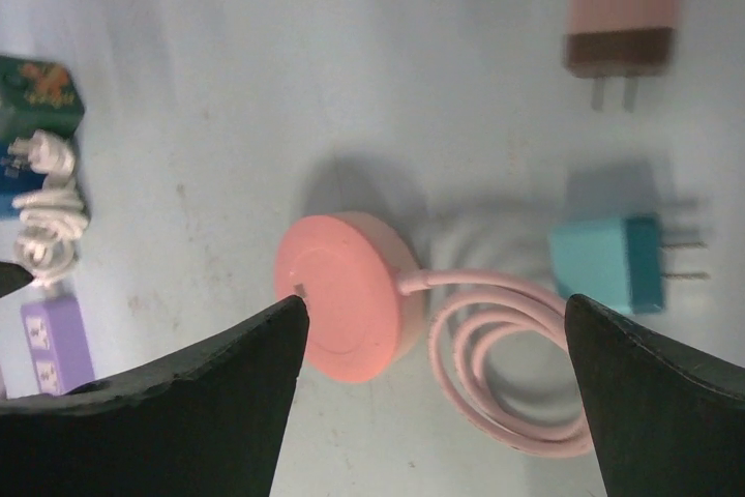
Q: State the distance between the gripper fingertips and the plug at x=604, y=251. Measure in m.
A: 0.083 meters
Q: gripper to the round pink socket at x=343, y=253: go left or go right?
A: left
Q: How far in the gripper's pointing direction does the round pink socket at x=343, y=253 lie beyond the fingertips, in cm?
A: 7.3 centimeters
